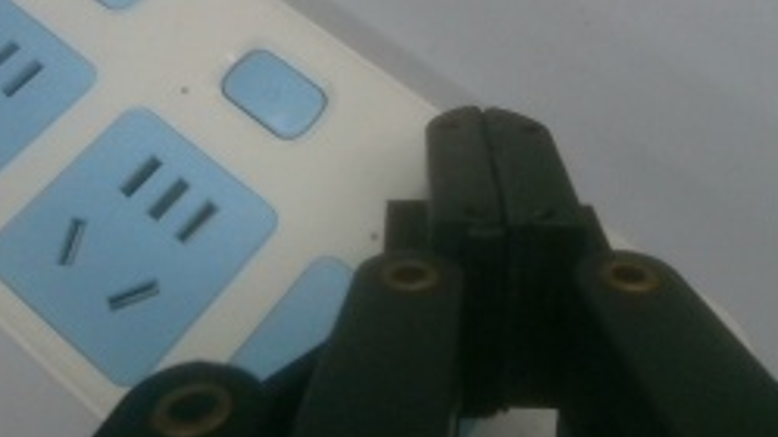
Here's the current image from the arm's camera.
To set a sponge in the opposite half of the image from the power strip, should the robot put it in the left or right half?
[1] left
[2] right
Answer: [2]
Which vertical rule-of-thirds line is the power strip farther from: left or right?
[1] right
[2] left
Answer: [1]
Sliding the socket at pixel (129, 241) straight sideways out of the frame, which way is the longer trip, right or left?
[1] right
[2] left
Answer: [1]
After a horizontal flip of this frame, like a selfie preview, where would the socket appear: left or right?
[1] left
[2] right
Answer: [2]
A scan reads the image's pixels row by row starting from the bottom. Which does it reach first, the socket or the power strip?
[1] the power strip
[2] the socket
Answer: [2]
